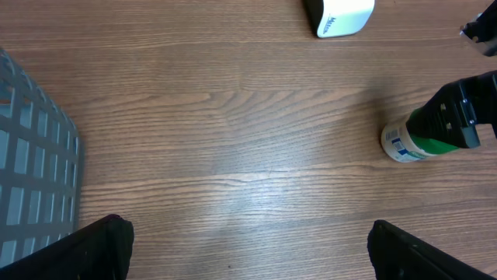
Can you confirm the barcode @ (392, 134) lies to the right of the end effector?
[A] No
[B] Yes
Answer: [B]
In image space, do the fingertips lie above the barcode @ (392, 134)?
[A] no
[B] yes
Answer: [A]
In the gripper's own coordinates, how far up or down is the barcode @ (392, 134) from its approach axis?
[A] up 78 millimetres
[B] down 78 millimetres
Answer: [B]
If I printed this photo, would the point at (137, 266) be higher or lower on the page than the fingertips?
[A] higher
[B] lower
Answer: [B]
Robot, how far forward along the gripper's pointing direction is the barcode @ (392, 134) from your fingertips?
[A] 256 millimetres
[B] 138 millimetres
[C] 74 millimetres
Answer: [A]
